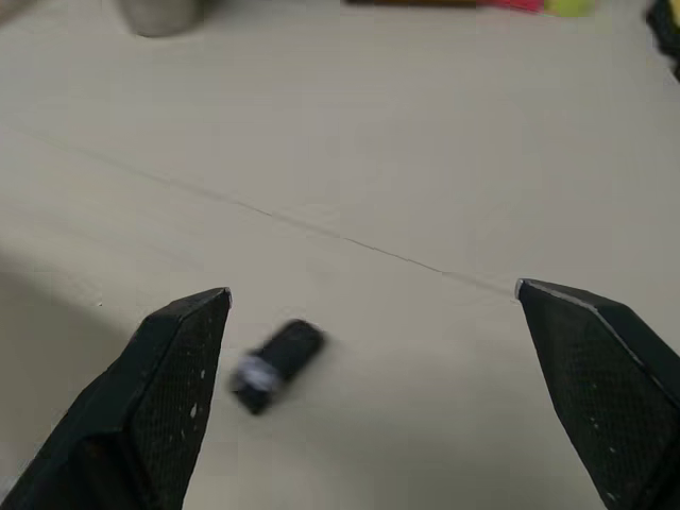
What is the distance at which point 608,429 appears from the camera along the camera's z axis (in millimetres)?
68

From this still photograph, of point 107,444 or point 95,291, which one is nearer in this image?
point 107,444

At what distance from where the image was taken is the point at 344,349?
187 mm

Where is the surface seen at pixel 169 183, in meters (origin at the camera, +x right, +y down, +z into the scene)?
(-0.103, -0.046, 0.259)

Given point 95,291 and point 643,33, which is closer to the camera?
point 95,291

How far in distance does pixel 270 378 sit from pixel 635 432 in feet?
0.392

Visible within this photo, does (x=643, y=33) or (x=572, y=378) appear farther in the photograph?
(x=643, y=33)

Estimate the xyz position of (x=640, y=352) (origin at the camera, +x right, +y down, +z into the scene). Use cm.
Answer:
(4.6, 1.4, 6.2)

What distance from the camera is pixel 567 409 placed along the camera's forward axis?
0.080 meters

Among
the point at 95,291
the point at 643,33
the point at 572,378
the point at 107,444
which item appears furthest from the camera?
the point at 643,33

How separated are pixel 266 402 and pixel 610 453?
125mm

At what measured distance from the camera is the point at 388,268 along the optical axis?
0.217 metres

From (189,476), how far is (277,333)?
10.2 cm

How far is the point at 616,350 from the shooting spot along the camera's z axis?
65 mm

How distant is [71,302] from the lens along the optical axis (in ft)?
0.674

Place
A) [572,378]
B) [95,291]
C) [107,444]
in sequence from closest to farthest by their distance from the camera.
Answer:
1. [107,444]
2. [572,378]
3. [95,291]

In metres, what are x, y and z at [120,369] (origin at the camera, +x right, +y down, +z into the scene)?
(-0.033, 0.017, 0.063)

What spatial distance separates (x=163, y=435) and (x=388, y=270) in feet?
0.535

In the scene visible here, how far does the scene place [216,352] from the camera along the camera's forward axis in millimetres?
92

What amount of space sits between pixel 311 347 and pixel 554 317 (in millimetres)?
106

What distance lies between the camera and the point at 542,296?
89mm

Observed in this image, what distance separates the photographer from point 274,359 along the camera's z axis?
0.162m

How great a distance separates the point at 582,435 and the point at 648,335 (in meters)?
0.023
